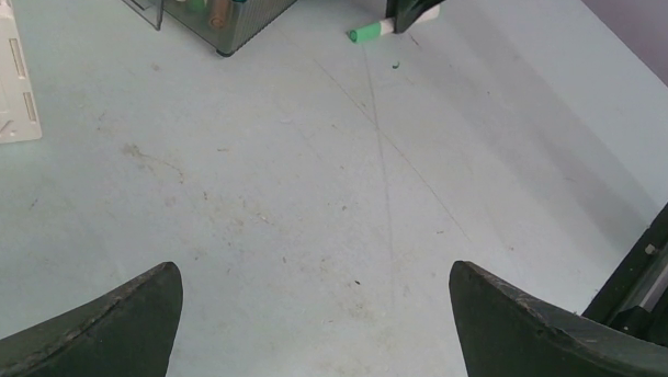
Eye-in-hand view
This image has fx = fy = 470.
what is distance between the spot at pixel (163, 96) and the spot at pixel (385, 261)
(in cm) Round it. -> I'd say 18 centimetres.
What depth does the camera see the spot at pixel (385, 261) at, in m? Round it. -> 0.31 metres.
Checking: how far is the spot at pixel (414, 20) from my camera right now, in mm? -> Maybe 426 millimetres.
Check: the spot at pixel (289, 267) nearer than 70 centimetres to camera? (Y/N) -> Y
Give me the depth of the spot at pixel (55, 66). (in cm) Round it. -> I'd estimate 30 centimetres.
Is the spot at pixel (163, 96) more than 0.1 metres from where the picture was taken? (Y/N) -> Y
